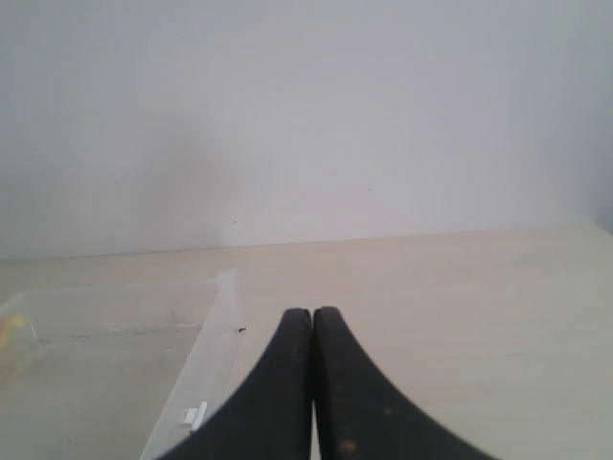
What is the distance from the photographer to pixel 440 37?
574 mm

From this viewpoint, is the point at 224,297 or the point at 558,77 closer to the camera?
the point at 224,297

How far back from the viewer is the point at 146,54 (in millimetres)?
588

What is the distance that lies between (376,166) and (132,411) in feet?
1.372

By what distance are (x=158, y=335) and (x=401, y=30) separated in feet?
1.480

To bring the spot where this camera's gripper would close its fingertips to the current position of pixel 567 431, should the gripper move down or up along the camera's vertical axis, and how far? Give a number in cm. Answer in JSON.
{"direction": "down", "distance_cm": 13.2}

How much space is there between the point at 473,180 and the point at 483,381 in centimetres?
32.3

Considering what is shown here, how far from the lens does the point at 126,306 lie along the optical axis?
50.3cm

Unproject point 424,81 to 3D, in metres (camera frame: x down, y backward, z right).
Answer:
(-0.164, -0.599, 0.151)

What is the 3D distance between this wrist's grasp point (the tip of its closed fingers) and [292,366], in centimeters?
3.3

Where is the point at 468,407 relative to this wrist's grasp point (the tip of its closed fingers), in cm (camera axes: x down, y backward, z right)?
(12.6, -26.7, 13.1)

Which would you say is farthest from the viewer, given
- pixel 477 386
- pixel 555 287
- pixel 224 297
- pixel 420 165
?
pixel 420 165

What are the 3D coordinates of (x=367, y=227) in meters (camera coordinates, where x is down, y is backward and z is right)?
(0.024, -0.697, 0.092)

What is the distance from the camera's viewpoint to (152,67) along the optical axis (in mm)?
595

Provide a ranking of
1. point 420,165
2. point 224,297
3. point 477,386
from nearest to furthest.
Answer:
point 477,386 < point 224,297 < point 420,165

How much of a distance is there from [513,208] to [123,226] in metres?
0.569

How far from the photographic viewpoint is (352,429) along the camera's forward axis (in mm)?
67

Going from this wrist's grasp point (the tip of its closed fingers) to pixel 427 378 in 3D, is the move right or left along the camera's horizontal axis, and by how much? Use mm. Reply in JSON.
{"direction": "right", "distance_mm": 107}

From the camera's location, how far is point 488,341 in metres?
0.463

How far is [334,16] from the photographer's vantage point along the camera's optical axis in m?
0.564

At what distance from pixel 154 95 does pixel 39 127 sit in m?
0.165

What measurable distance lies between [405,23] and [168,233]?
0.437 m

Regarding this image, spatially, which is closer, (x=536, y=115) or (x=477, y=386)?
(x=477, y=386)

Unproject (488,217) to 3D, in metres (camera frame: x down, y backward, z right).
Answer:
(0.008, -0.687, 0.265)

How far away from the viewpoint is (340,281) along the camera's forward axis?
1.946 ft

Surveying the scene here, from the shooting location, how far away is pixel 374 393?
0.078m
